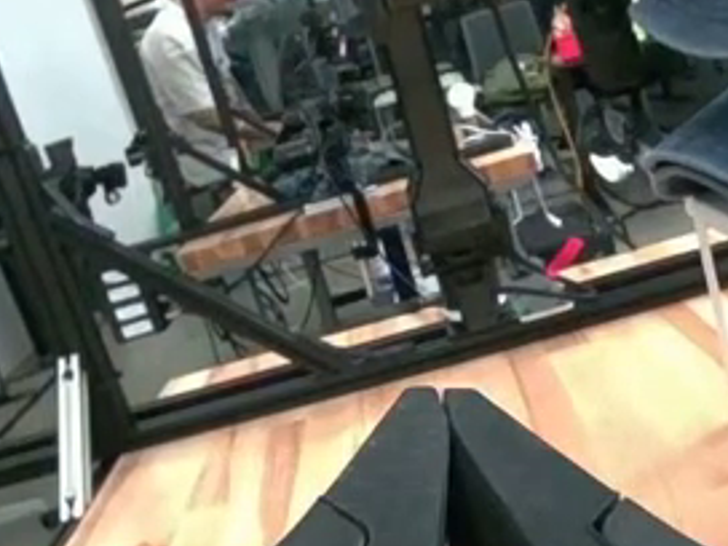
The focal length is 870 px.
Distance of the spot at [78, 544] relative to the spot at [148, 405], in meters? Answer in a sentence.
The spot at [78, 544] lies at a distance from the spot at [148, 405] of about 0.238 meters.
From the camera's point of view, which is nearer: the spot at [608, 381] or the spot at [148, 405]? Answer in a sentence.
From the camera's viewpoint, the closer of the spot at [608, 381] and the spot at [148, 405] is the spot at [608, 381].
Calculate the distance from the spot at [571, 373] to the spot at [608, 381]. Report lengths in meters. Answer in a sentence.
The 3D distance between the spot at [571, 373] and the spot at [608, 381] comes to 0.042 meters.
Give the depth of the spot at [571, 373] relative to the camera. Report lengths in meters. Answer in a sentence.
Measured from the camera, the spot at [571, 373] is 0.704 meters away.
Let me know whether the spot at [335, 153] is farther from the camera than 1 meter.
yes
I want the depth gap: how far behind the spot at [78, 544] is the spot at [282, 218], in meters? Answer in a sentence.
Relative to the camera, the spot at [282, 218] is deeper than the spot at [78, 544] by 1.336 meters.
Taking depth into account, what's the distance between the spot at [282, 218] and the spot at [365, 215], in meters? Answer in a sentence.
From the spot at [282, 218] to the spot at [365, 215] it is 0.232 meters.
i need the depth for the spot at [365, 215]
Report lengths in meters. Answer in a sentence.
The spot at [365, 215] has a depth from the camera of 1.878 meters.
